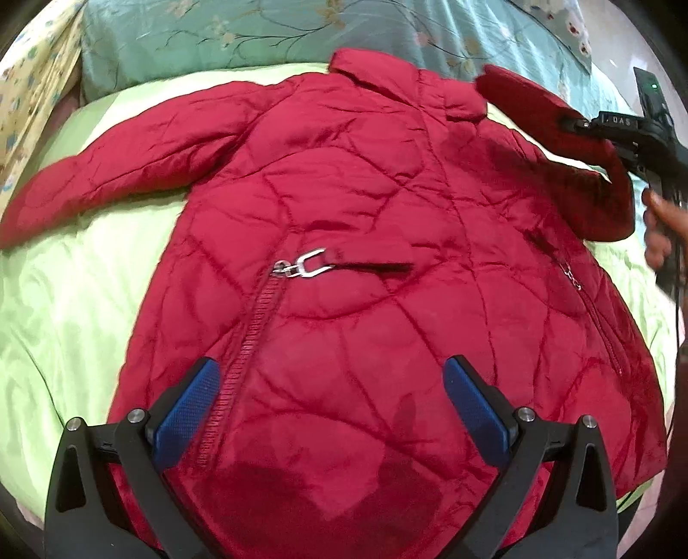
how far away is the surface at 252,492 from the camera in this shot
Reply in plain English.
0.102 metres, roughly.
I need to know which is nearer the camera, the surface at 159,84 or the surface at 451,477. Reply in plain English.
The surface at 451,477 is nearer.
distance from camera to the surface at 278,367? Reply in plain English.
Around 0.143 metres.
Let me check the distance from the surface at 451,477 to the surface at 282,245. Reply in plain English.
Approximately 0.193 metres.
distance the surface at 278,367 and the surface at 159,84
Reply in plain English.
Roughly 0.531 metres.
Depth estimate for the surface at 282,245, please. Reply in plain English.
Maybe 0.184 metres.
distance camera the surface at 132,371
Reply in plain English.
Roughly 0.107 metres from the viewpoint.
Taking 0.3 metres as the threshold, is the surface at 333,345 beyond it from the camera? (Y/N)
N.
